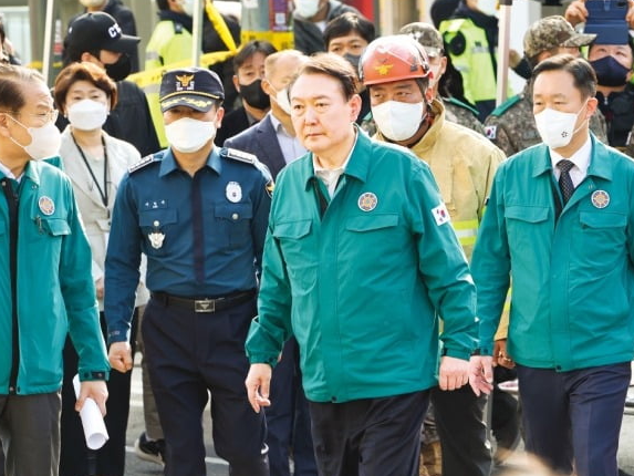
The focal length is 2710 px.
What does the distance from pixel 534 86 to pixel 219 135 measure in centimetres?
597

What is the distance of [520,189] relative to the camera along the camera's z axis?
11.6 m

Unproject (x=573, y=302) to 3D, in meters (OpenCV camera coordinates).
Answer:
(1.06, 0.27, 11.19)

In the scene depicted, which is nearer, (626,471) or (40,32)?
(626,471)

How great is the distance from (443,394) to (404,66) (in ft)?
4.87

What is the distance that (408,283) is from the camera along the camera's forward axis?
1020 cm

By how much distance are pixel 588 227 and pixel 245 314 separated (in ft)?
6.37

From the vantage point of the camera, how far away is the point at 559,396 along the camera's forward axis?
1128 cm

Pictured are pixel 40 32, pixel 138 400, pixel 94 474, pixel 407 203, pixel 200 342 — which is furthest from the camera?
pixel 40 32

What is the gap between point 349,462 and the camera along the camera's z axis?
10.3 m

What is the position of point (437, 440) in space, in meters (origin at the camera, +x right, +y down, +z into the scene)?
(0.62, 1.03, 13.84)

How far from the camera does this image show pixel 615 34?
1612 centimetres

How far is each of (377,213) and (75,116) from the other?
4605 millimetres

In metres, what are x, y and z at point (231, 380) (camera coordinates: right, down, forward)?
(-0.39, 0.65, 12.35)

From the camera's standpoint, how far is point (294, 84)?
10415 millimetres

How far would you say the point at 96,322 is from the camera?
1127 centimetres

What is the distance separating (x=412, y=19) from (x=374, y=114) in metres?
16.8

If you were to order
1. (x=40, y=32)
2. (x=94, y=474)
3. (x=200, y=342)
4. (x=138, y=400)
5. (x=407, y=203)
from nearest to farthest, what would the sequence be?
(x=407, y=203), (x=200, y=342), (x=94, y=474), (x=138, y=400), (x=40, y=32)

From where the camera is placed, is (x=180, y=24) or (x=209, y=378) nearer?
(x=209, y=378)

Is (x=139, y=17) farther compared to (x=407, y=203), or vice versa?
(x=139, y=17)

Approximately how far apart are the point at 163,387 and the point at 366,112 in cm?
468

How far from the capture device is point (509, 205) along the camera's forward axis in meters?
11.6

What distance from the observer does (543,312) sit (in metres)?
11.3
